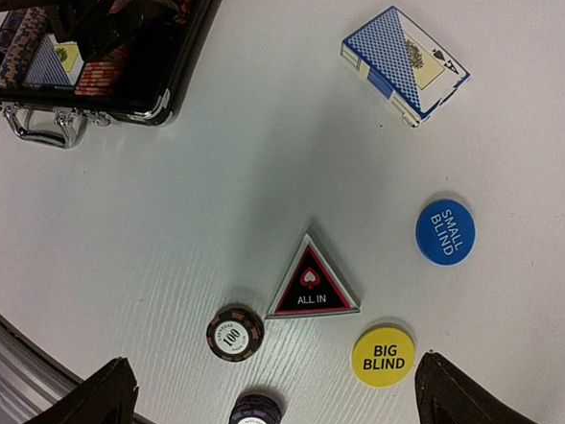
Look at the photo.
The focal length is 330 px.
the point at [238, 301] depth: 24.6cm
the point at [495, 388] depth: 21.9cm
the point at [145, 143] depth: 26.6cm
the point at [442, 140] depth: 24.4cm
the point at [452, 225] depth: 23.3cm
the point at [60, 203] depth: 27.0cm
